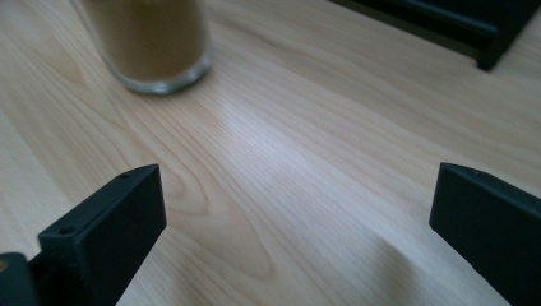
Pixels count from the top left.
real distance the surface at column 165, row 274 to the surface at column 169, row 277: 0.1 cm
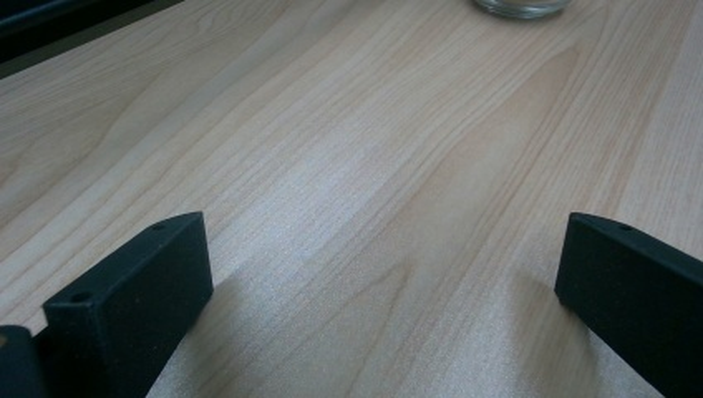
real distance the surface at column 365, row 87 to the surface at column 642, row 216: 10.5 cm
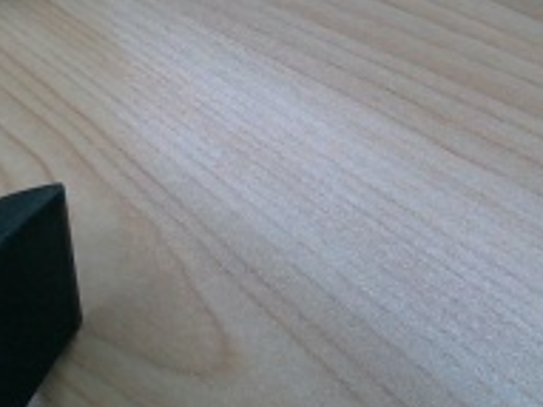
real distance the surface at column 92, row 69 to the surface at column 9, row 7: 4.0 cm
